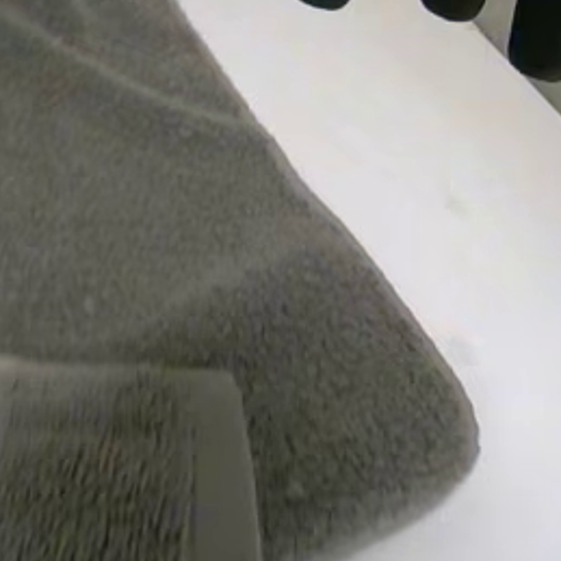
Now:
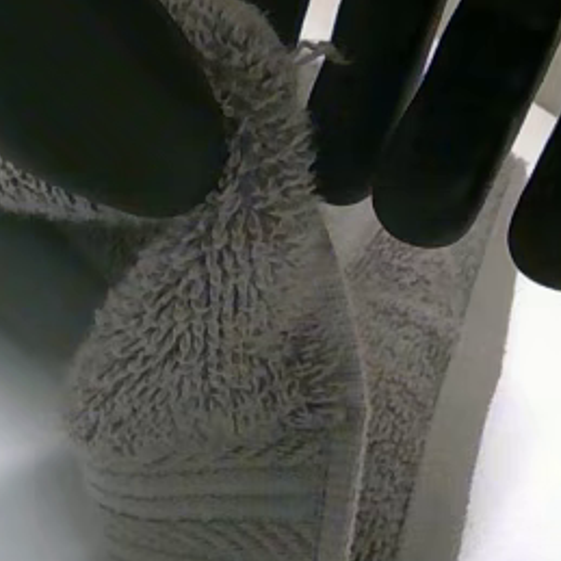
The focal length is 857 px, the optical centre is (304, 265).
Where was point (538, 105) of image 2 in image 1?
out of view
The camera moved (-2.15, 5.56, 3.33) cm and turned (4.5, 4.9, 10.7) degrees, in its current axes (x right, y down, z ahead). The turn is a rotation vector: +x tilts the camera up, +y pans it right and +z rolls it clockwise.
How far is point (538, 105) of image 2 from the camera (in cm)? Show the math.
Match in image 1: out of view, so can't triangulate
Depth by eye ≈ 66.2 cm
